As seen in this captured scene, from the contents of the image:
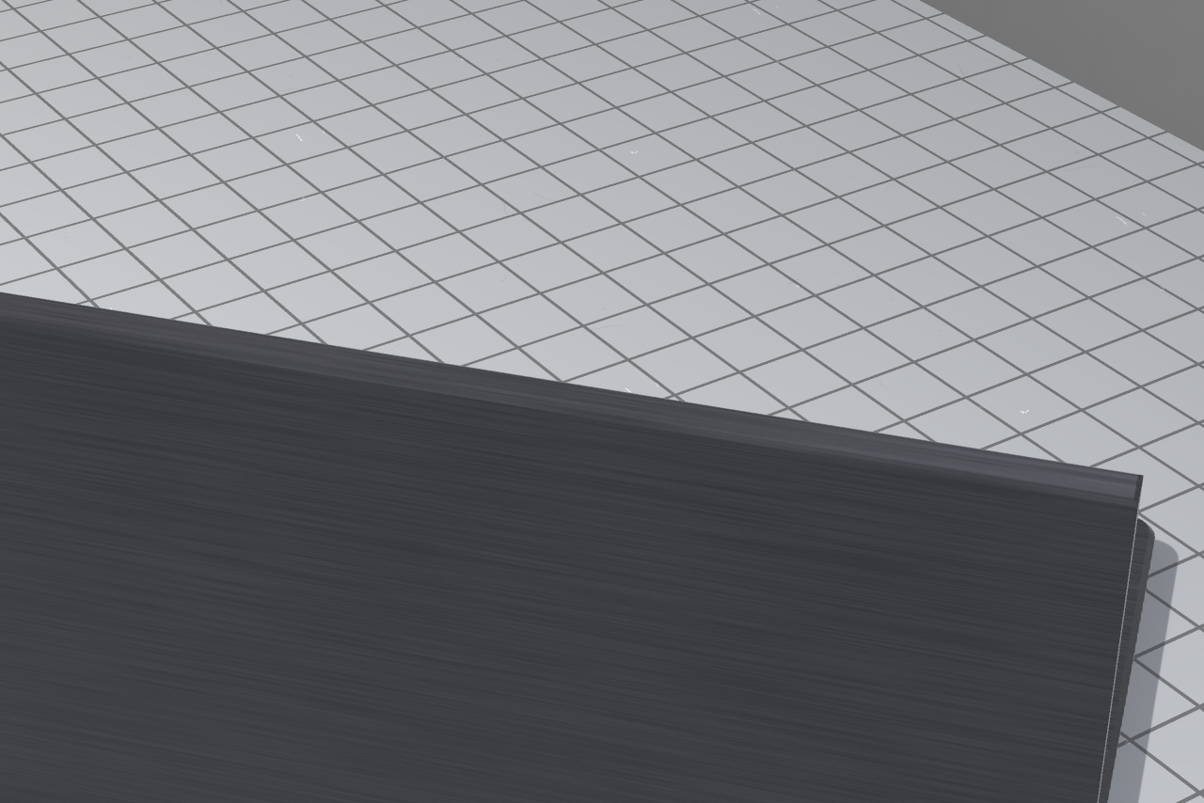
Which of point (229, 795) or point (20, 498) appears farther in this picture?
point (229, 795)

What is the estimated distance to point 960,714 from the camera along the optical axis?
0.579 metres

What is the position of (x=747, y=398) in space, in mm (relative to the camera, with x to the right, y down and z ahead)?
(50, -1, 936)

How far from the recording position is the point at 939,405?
3.066 feet

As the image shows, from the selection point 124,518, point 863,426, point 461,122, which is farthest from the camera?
point 461,122

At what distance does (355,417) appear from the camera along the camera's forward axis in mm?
557

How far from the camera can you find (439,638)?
609 mm

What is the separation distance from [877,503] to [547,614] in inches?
3.58

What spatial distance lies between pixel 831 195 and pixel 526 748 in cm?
47.1

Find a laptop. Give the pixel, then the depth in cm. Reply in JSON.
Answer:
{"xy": [526, 589], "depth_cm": 58.6}

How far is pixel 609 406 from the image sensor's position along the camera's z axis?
21.15 inches

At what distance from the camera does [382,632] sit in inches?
24.15

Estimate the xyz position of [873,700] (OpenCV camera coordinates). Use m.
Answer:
(0.058, 0.064, 0.583)

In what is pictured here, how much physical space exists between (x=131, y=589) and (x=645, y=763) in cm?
12.4

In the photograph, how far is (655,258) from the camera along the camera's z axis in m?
1.019

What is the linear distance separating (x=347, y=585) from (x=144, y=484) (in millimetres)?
50

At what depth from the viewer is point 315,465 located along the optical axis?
573 mm

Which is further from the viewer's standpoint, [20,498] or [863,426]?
[863,426]
